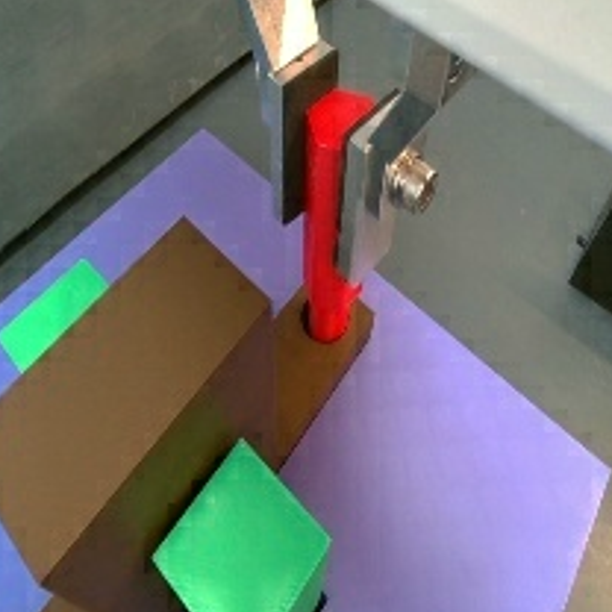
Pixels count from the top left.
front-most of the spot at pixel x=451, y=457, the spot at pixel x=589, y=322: spot at pixel x=451, y=457
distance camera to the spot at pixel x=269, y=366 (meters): 0.121
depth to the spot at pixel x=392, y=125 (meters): 0.112
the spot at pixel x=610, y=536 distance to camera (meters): 0.218
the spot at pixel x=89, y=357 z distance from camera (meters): 0.099
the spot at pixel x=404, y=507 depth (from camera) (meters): 0.167
